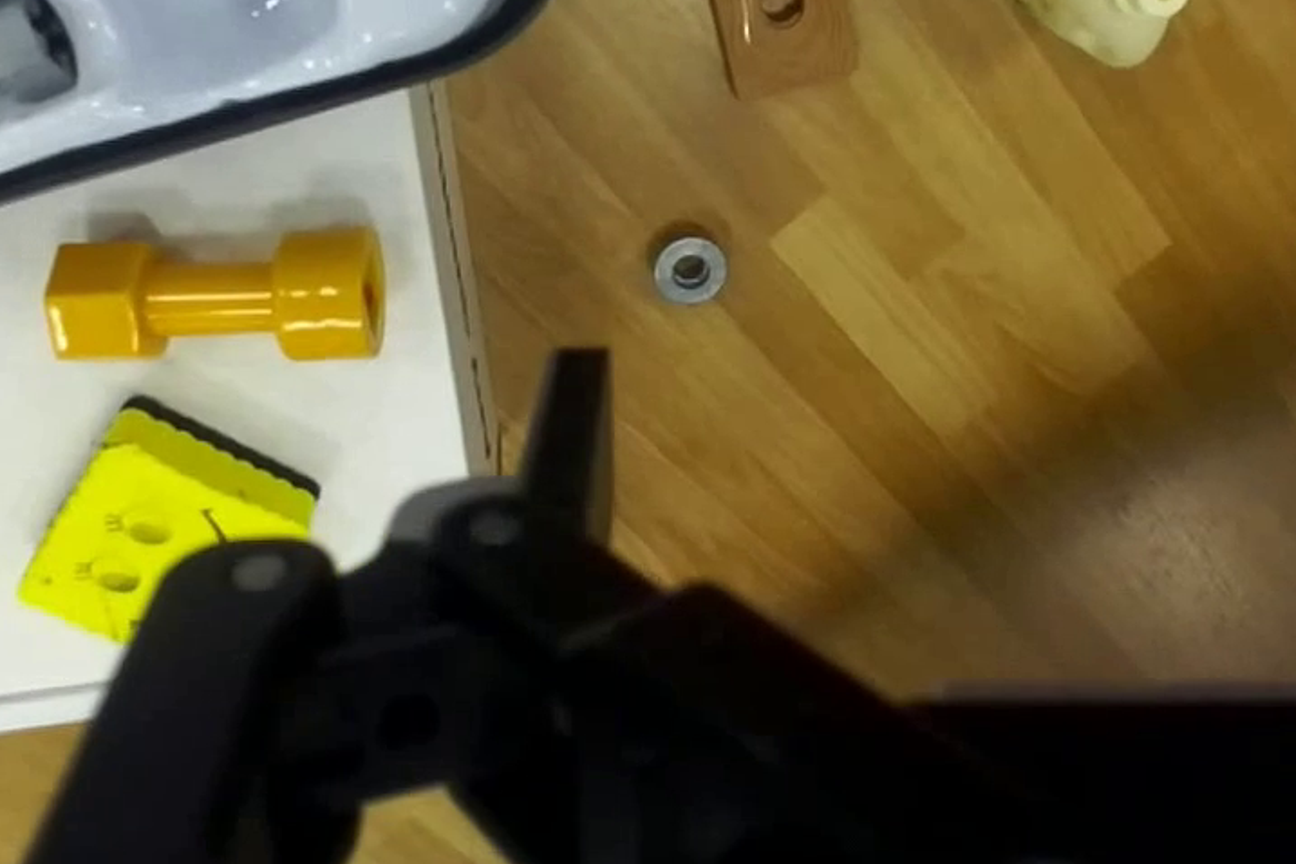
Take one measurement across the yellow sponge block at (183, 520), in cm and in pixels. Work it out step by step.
Real size: about 5.6 cm
Edges: (118, 644), (223, 445)
Size in pixels = sqrt((223 - 118)^2 + (644 - 445)^2) = 225 px
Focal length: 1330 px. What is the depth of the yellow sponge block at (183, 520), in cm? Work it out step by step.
Depth = focal length * real size / size in pixels = 1330 * 5.6 / 225 = 33.1 cm
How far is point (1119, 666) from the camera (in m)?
0.558
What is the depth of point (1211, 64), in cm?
45.0
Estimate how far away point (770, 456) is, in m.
0.490
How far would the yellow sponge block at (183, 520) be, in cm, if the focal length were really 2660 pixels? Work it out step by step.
Depth = focal length * real size / size in pixels = 2660 * 5.6 / 225 = 66.2 cm
